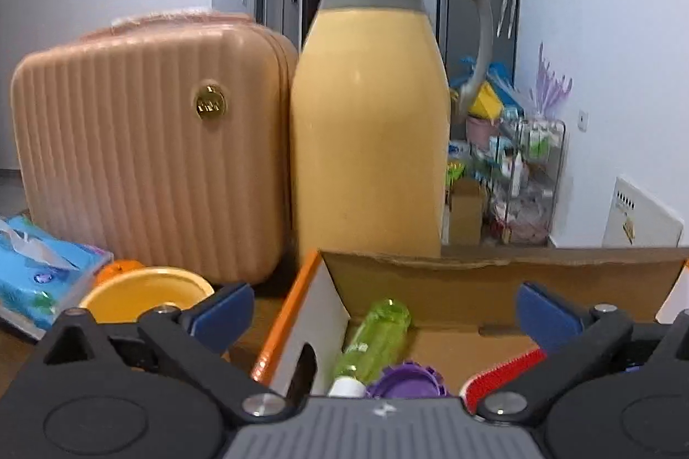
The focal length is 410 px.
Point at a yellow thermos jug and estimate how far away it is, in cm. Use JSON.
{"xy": [371, 104], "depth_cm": 30.3}
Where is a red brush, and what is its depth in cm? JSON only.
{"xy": [499, 371], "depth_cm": 23.9}
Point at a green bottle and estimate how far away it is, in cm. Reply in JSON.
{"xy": [377, 344], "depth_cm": 26.9}
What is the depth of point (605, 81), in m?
1.432
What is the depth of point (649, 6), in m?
1.066
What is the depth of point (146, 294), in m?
0.245
